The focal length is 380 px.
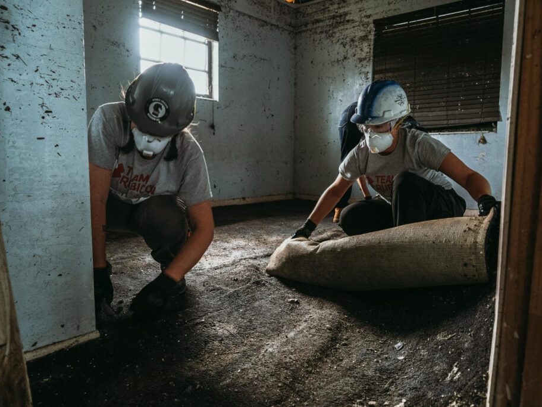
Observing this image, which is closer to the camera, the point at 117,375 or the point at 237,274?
the point at 117,375

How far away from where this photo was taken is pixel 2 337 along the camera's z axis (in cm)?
63

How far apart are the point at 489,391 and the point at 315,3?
5.33 m

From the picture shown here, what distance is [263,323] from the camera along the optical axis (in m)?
1.46

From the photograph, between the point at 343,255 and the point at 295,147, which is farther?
the point at 295,147

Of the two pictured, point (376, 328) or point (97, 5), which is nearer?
point (376, 328)

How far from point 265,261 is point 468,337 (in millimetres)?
1240

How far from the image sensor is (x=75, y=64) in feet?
3.59

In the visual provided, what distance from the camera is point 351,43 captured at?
4805 millimetres

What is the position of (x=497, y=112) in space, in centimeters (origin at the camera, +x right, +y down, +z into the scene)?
(229, -92, 387)

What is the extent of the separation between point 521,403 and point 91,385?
1.01 meters

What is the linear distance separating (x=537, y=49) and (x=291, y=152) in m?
4.97

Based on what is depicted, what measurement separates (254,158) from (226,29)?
1.59m

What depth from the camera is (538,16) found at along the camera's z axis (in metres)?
0.57

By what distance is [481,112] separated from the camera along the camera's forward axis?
3.94 meters

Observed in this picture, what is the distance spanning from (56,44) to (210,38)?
3610 millimetres

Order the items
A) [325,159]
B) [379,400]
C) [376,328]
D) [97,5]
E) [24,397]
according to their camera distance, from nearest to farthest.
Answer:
[24,397] < [379,400] < [376,328] < [97,5] < [325,159]

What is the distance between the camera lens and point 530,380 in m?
0.63

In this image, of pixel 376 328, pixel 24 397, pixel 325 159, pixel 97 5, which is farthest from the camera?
pixel 325 159

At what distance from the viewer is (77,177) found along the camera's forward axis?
114 cm

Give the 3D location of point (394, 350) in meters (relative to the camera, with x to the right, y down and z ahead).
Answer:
(0.41, 0.49, 1.26)

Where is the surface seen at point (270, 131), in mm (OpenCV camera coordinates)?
(-8, -975, 5207)

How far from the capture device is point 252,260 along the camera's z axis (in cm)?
227
